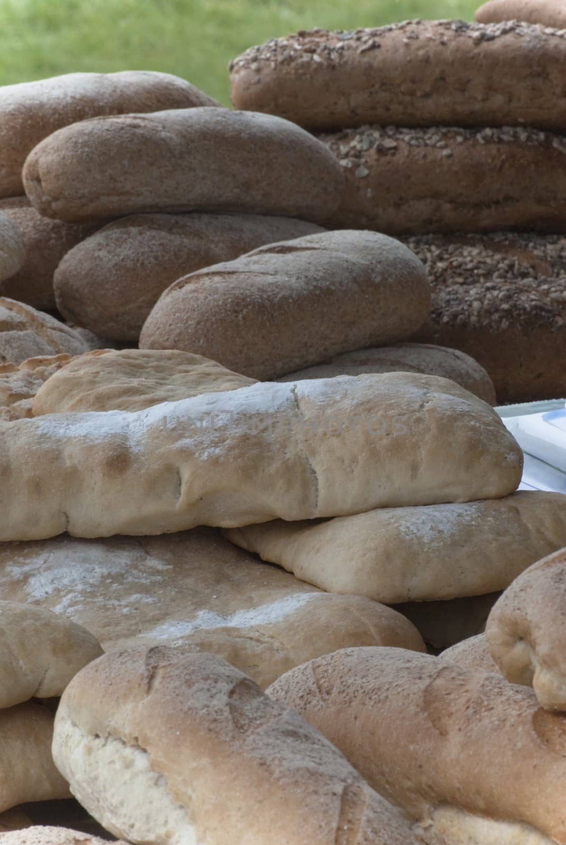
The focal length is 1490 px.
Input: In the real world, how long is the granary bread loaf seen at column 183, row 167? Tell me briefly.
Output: Roughly 29 cm.
